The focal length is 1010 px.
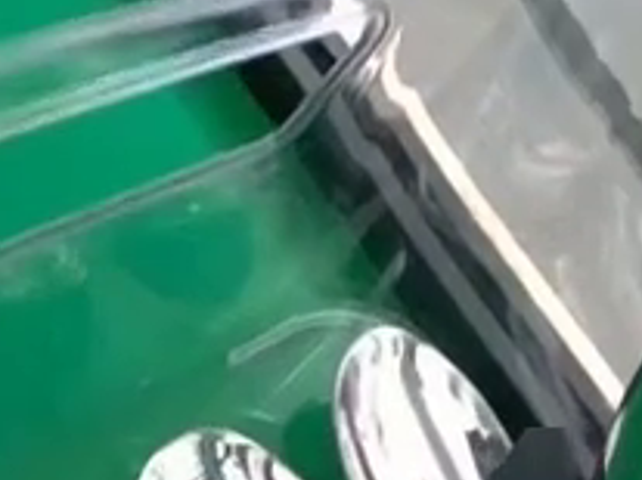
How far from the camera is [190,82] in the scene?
0.827 ft

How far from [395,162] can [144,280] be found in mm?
63

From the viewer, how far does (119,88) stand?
0.24 meters

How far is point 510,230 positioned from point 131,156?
0.286ft

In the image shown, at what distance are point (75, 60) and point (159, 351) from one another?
0.07 m

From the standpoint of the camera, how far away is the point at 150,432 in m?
0.21

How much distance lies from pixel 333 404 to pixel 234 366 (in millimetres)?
27

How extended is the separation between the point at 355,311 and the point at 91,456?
65 millimetres

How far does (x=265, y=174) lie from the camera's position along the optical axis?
246 mm

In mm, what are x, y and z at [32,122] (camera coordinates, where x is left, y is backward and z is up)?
(60, -234, 25)

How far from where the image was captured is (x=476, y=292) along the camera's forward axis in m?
0.23

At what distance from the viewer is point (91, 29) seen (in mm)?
243

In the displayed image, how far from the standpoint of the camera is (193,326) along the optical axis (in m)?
0.22

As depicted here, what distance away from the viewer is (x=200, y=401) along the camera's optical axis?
215 millimetres

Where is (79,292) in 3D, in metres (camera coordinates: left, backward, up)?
(0.048, -0.219, -0.011)

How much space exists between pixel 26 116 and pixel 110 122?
0.056 feet

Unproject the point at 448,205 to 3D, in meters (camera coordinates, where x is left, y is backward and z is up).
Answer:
(-0.030, -0.237, 0.008)

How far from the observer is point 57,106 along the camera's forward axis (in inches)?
9.35
